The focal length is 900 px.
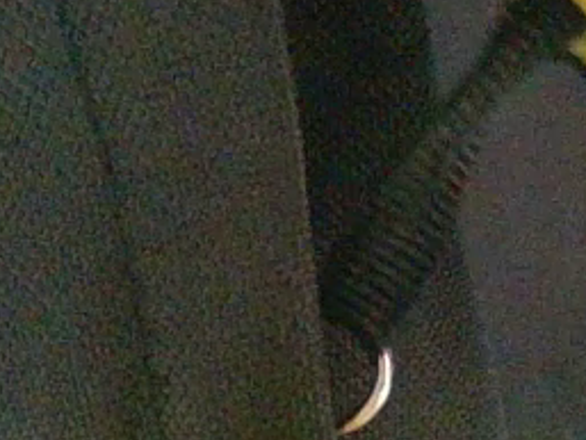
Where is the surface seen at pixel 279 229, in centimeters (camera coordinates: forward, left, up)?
(8.9, 0.1, -0.1)

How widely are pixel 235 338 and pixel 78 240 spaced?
0.063 feet

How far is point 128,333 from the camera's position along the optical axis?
9.4cm

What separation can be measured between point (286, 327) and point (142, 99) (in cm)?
2.7

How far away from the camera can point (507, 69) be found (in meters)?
0.086

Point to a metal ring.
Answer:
[365,390]

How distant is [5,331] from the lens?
93 mm

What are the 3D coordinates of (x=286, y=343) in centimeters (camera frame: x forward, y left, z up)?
(9.0, 0.1, -1.2)

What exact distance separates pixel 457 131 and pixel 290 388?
30 millimetres

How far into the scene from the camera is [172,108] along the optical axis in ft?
0.290

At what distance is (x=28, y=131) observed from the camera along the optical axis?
9.0 centimetres

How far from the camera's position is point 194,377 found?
0.092m

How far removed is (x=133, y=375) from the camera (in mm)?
95

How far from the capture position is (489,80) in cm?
8.6
